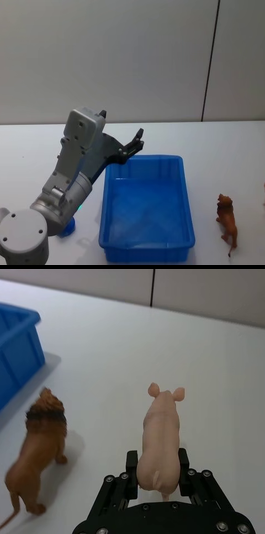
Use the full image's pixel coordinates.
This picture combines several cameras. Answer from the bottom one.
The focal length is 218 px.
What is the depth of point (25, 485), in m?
0.154
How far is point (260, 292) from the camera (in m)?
0.397
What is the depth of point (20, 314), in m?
0.267
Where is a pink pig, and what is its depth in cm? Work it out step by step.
Location: (159, 434)
Edge pixels: (142, 439), (179, 444)
Size in the image = sqrt((179 - 142)^2 + (444 - 439)^2) = 37 px
Physical size ≈ 2.7 cm
Distance from the camera = focal length * physical size / size in the image = 218 * 2.7 / 37 = 15.9 cm
